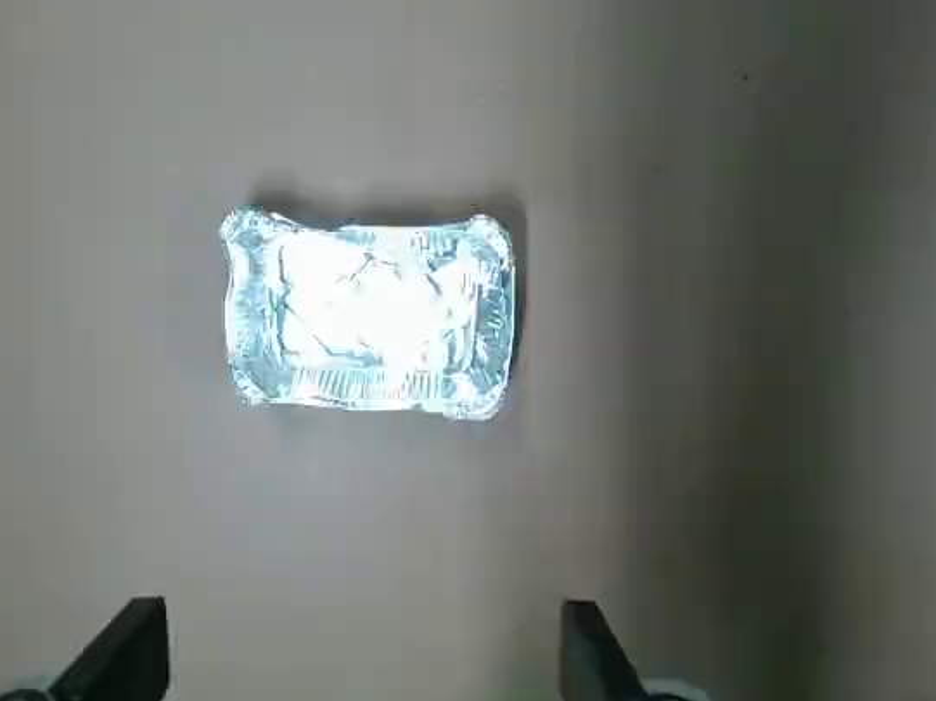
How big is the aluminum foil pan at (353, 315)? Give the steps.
Physical span ≈ 22.6 cm
Edges: (226, 308), (514, 319)
Span in the image = √((514 - 226)² + (319 - 308)²) = 288 px
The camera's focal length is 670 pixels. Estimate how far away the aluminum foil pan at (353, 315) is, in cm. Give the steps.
Distance from the camera = focal length × physical span / span in the image = 670 × 22.6 / 288 = 52.6 cm
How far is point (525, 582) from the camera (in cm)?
62.1
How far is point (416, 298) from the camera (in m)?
0.548
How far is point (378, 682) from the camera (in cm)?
66.7
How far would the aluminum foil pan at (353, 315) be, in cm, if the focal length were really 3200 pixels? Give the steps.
Distance from the camera = focal length × physical span / span in the image = 3200 × 22.6 / 288 = 251.1 cm
